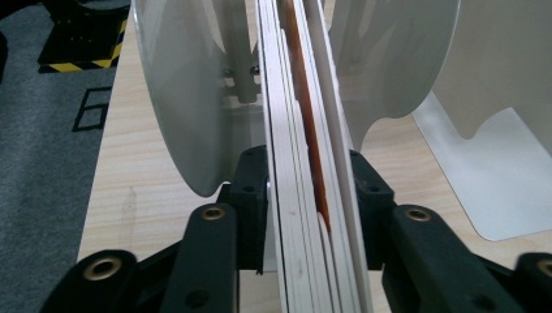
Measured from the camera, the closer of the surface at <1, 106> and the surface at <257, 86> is the surface at <257, 86>.
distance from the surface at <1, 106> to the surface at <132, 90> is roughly 125 centimetres
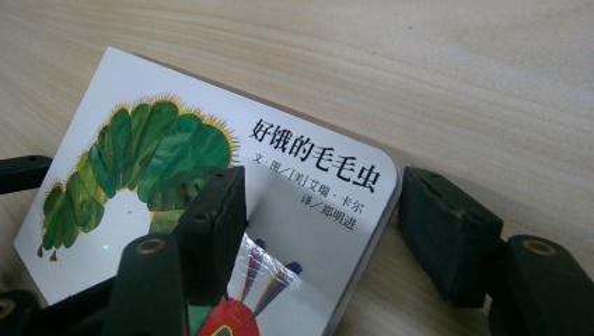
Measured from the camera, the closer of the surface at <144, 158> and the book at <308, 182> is the book at <308, 182>.
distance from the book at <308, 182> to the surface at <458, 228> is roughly 7 centimetres
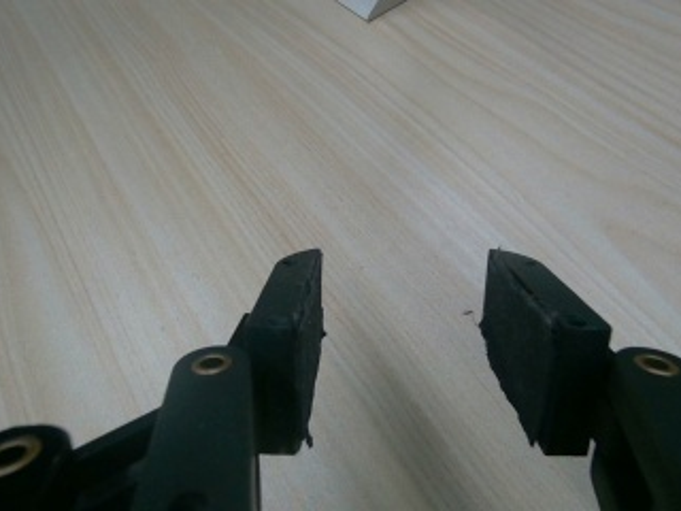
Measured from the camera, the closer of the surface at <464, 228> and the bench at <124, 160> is the surface at <464, 228>.
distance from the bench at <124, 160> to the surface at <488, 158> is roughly 15 centimetres
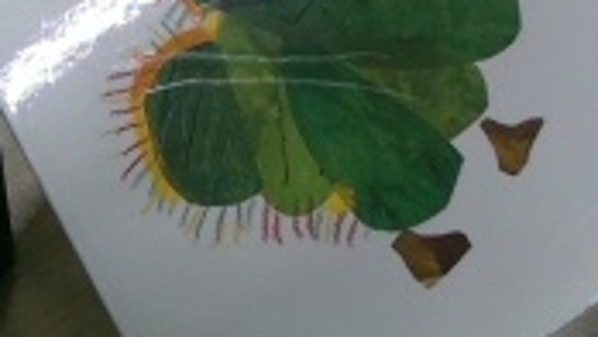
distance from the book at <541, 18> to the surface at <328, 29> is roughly 2 centimetres
